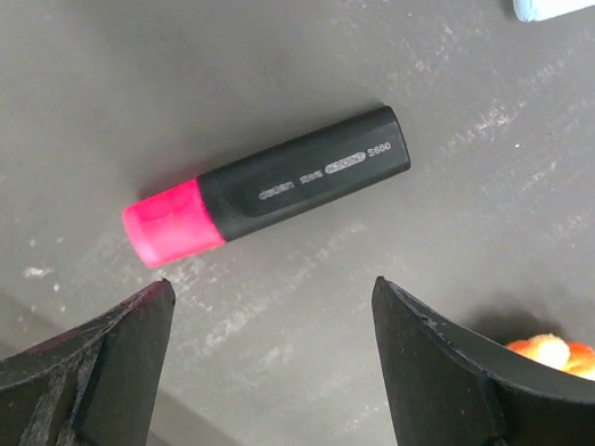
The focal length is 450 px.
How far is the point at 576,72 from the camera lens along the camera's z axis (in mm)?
154

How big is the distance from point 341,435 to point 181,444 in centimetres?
8.5

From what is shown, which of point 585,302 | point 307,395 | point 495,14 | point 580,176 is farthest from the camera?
point 307,395

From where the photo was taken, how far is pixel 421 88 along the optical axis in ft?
0.516

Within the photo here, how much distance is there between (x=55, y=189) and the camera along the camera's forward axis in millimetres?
176

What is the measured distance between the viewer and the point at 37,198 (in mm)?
178

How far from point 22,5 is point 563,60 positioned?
18.5 centimetres

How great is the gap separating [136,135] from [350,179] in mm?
82

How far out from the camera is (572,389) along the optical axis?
0.218ft

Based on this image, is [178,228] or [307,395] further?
[307,395]

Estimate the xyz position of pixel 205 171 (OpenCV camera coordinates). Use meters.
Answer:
(-0.035, -0.020, 0.172)

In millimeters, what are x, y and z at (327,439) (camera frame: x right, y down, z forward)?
(16, 113, 230)

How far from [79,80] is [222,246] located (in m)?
0.082

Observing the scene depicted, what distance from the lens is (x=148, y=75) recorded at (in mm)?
158

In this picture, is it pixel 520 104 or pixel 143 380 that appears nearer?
pixel 143 380

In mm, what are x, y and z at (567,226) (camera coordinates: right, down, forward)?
(106, 2, 177)

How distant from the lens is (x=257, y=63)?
0.509 ft

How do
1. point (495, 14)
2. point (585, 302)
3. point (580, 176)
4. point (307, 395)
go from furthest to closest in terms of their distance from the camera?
1. point (307, 395)
2. point (585, 302)
3. point (580, 176)
4. point (495, 14)

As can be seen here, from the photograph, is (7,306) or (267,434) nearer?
(7,306)

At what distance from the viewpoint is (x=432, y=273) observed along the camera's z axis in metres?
0.187

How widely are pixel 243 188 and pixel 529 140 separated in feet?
0.344

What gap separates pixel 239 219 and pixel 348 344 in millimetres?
83

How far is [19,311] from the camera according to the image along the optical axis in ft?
0.662
